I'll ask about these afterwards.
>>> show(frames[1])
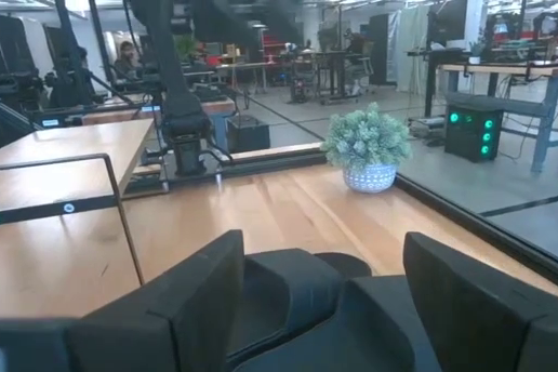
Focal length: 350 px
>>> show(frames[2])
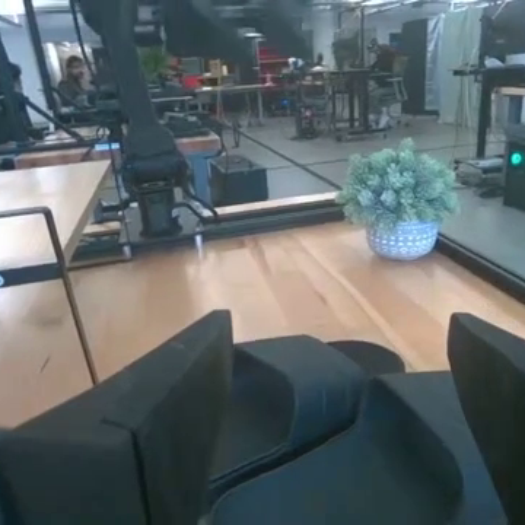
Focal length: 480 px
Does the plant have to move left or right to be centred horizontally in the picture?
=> Left.
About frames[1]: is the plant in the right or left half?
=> Right.
